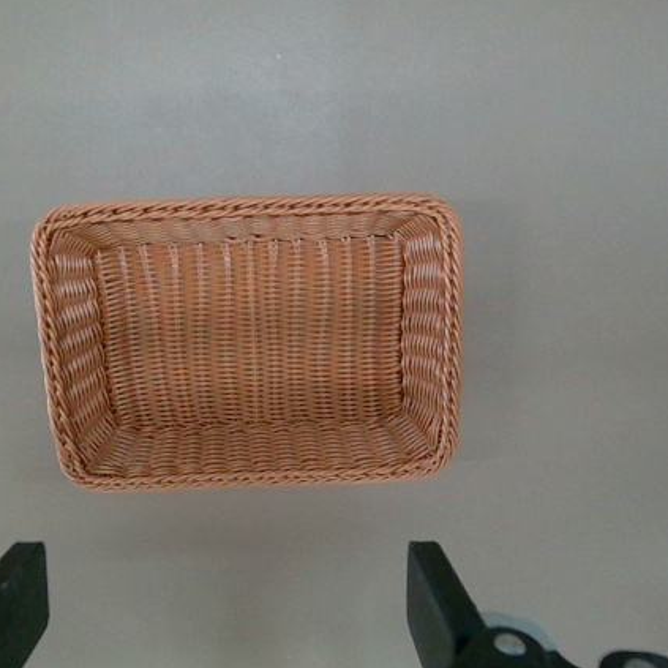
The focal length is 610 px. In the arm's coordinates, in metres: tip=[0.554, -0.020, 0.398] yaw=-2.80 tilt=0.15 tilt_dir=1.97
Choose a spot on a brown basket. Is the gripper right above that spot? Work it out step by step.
Brown basket: at (242, 341)
Spot straight below the gripper: (250, 288)
Gap right in the picture ≈ -0.009 m
Gap up in the picture ≈ -0.049 m
Picture right, in the arm's axes = (cos(yaw), sin(yaw)) = (cos(-2.80), sin(-2.80)) = (-0.942, -0.335)
Picture up, in the arm's axes = (-sin(yaw), cos(yaw)) = (0.335, -0.942)
Move = gap right * picture right + gap up * picture up = -0.009 * (-0.942, -0.335) + (-0.049) * (0.335, -0.942) = (-0.008, 0.049) m
Goal = tip + move = (0.554, -0.020) + (-0.008, 0.049) = (0.546, 0.029) m
Distance to move = sqrt((-0.008)^2 + 0.049^2) = 0.050 m
Lined up (within 0.02 m)? 0.050 >= 0.02, so no
